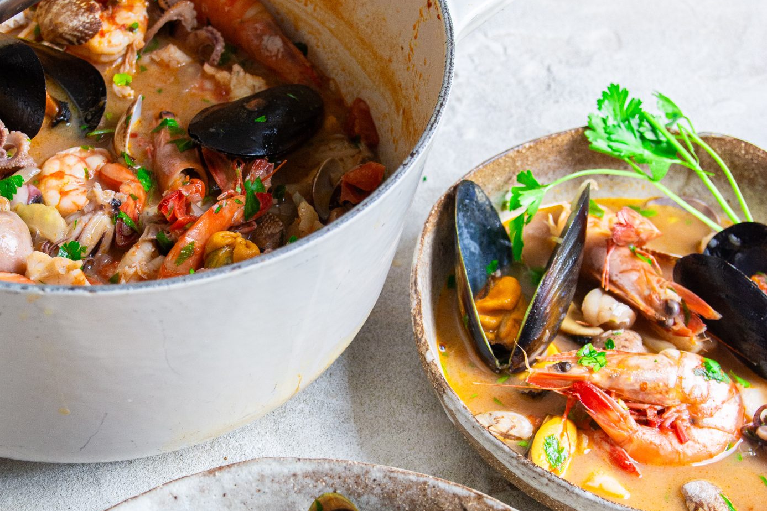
Which of pixel 131,314 and the black mussel shell at pixel 478,261 is at the greater distance from the camera? -> the black mussel shell at pixel 478,261
I need the actual distance from pixel 519,199 to pixel 131,314, not the on-screen one. No need to be exact. -> about 8 inches
Need depth of the open mussel at pixel 502,291 from the camera. No need to be exact. -> about 22 inches
How much distance separates the camera from pixel 519,199? No need to be exact. -> about 24 inches
What is the distance between the camera and pixel 353,411? No need to be exact. -> about 22 inches
How far would I have to move to get from the open mussel at pixel 502,291 to pixel 115,191 in a straight line? No need to be exact. -> about 6 inches
